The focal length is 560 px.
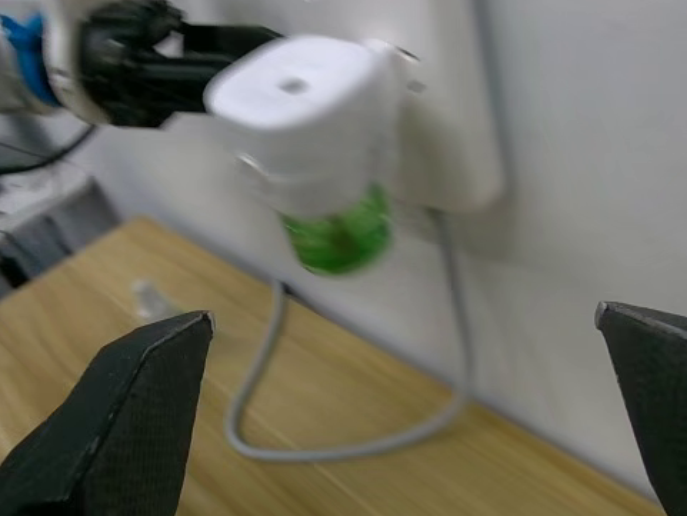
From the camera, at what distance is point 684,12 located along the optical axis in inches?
6.24

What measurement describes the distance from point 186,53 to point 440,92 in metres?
0.119

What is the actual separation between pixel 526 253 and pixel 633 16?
0.120 m

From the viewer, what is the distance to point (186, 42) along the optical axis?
0.257 meters

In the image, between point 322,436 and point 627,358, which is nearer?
point 627,358

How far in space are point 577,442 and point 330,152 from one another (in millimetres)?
245

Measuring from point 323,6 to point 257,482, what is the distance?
28.1cm

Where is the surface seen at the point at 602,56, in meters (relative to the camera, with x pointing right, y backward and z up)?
(0.087, -0.183, 0.067)

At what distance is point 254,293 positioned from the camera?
1.688ft

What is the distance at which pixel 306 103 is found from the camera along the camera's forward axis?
0.175 meters

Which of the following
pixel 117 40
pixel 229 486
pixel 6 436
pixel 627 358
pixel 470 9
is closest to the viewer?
pixel 627 358

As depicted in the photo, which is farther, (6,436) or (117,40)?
(6,436)

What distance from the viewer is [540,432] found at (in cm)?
34.2

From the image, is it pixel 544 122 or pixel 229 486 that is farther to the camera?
pixel 229 486

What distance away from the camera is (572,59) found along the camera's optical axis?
0.628 feet

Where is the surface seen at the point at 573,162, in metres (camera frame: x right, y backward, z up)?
(0.090, -0.215, 0.037)

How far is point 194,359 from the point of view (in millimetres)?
93

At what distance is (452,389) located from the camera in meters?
0.375

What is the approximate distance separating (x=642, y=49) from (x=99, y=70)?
219mm

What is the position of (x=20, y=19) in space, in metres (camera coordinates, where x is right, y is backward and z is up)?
(-0.160, -0.280, 0.119)

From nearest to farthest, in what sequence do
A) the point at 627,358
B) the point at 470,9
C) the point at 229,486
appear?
the point at 627,358 → the point at 470,9 → the point at 229,486

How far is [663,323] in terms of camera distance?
3.33 inches

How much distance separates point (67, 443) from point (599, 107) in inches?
7.63
